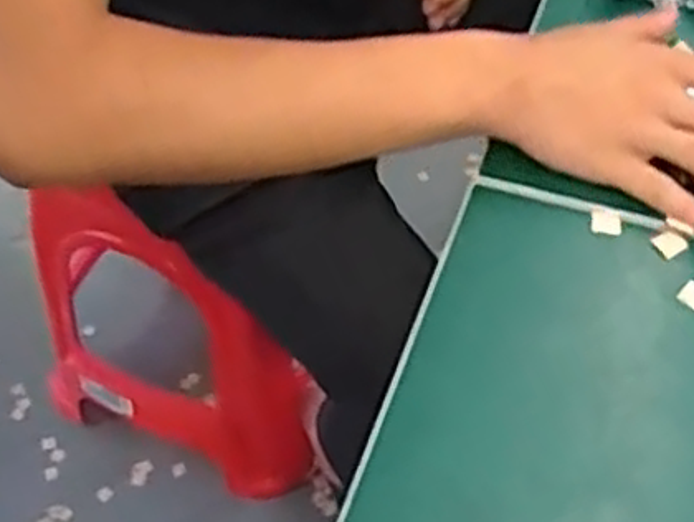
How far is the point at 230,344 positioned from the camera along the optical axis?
3.629ft

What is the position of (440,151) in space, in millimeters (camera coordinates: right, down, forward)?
(77, -90, 854)

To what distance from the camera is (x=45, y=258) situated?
1.097m

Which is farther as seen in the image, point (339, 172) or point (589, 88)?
point (339, 172)

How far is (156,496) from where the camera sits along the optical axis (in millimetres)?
1236

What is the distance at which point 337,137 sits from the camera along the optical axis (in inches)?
22.11

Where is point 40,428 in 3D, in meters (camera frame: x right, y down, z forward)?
(-0.373, 0.206, 1.310)

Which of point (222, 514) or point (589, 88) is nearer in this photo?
point (589, 88)

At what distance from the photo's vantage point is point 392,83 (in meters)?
0.548

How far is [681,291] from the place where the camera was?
528mm

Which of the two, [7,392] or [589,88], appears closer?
[589,88]

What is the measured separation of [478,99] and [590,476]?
215 millimetres

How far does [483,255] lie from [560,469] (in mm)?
127

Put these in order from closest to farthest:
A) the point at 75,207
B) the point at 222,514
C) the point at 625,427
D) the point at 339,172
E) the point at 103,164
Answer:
1. the point at 625,427
2. the point at 103,164
3. the point at 339,172
4. the point at 75,207
5. the point at 222,514

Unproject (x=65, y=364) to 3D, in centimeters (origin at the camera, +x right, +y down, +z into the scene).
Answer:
(-32.6, 12.1, 124.6)

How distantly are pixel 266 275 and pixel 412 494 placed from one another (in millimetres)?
393

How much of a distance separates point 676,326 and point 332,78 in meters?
0.216

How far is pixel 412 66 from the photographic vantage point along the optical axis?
551 millimetres

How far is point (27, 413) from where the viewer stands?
131.5cm

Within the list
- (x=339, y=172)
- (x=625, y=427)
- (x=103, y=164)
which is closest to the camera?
(x=625, y=427)

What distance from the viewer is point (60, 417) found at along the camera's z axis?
4.304ft

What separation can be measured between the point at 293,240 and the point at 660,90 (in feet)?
1.044

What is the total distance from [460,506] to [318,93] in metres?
0.222
